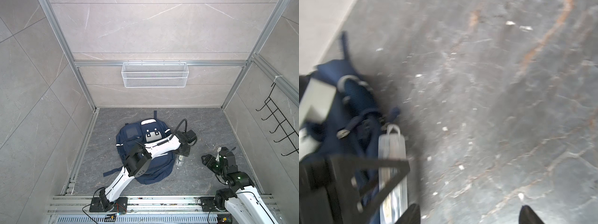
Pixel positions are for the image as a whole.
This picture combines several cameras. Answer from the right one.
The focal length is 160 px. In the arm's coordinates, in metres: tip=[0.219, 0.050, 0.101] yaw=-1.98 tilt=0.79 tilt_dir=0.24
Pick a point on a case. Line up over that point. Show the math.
Case: at (392, 151)
Where the gripper would land: (513, 180)
Gap right in the picture ≈ -0.132 m
Gap up in the picture ≈ 0.029 m
Picture right, in the arm's axes = (cos(yaw), sin(yaw)) = (cos(-1.98), sin(-1.98)) = (-0.398, -0.917)
Picture up, in the arm's axes = (-sin(yaw), cos(yaw)) = (0.917, -0.398)
Move = gap right · picture right + gap up · picture up = -0.132 · (-0.398, -0.917) + 0.029 · (0.917, -0.398) = (0.079, 0.110) m
New position = tip + move = (0.219, 0.050) + (0.079, 0.110) = (0.298, 0.160) m
Length of the move = √(0.079² + 0.110²) = 0.135 m
Already lined up (within 0.02 m)? 0.135 ≥ 0.02, so no
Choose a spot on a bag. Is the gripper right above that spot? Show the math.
Bag: at (356, 97)
Where the gripper would land: (513, 180)
Gap right in the picture ≈ -0.253 m
Gap up in the picture ≈ 0.113 m
Picture right, in the arm's axes = (cos(yaw), sin(yaw)) = (cos(-1.98), sin(-1.98)) = (-0.398, -0.917)
Picture up, in the arm's axes = (-sin(yaw), cos(yaw)) = (0.917, -0.398)
Move = gap right · picture right + gap up · picture up = -0.253 · (-0.398, -0.917) + 0.113 · (0.917, -0.398) = (0.204, 0.187) m
New position = tip + move = (0.219, 0.050) + (0.204, 0.187) = (0.423, 0.237) m
Length of the move = √(0.204² + 0.187²) = 0.277 m
Lined up (within 0.02 m)? 0.277 ≥ 0.02, so no
